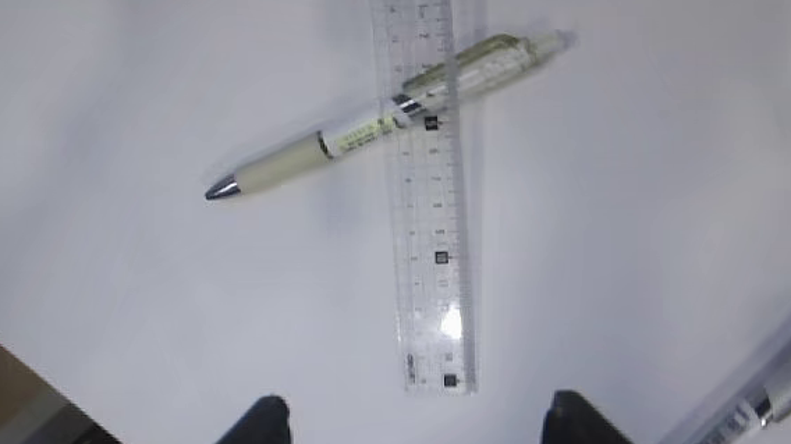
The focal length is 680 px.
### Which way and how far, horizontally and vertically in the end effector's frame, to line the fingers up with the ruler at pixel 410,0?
right: 0.003m, up: 0.059m

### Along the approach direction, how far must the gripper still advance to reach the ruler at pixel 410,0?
0.166m

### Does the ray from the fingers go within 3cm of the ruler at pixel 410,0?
no

